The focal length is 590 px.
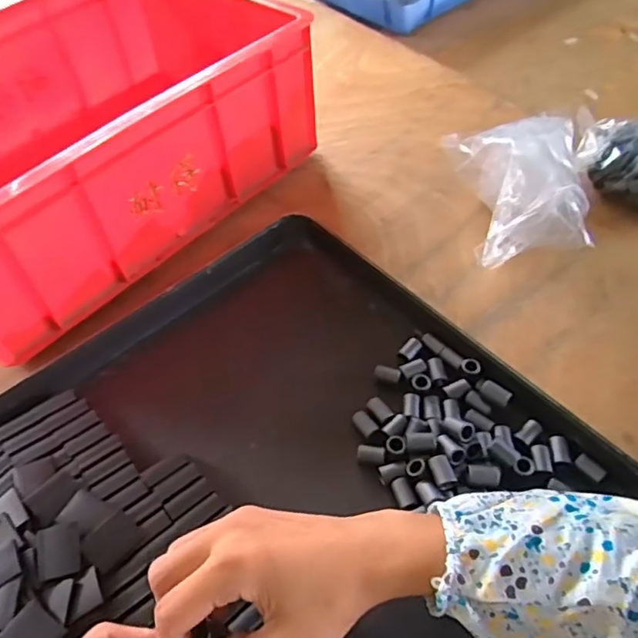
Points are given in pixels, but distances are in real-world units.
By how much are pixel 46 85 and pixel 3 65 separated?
0.04 meters

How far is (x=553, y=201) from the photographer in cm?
49.3

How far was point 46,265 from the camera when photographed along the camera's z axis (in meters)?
0.47

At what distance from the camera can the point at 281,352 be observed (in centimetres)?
49.5

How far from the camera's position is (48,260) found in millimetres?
467

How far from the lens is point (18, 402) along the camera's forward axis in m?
0.46

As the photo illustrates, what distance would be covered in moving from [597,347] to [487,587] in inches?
10.27

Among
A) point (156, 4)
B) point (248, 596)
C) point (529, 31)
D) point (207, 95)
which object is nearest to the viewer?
point (248, 596)

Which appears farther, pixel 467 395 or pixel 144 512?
pixel 467 395

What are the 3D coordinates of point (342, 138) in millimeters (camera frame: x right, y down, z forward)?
(26, -203, 660)

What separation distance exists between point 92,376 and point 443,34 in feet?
2.13

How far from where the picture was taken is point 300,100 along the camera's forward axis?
0.59 metres

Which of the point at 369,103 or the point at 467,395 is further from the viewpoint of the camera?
the point at 369,103

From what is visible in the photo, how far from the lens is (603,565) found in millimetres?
296

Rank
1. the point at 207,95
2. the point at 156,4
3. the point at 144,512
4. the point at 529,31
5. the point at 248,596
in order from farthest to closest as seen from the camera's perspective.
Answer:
the point at 529,31
the point at 156,4
the point at 207,95
the point at 144,512
the point at 248,596

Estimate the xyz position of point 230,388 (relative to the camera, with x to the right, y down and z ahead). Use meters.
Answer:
(-0.072, 0.057, 0.477)

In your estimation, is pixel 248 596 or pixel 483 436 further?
pixel 483 436

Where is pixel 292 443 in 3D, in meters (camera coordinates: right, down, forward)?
(-0.020, 0.093, 0.440)

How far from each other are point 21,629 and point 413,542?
242 millimetres

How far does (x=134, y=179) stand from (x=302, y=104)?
199 mm

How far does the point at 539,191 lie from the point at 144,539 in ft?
1.33

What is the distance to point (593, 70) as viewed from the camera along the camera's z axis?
0.75 metres

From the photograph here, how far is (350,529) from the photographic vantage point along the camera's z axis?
0.31 m
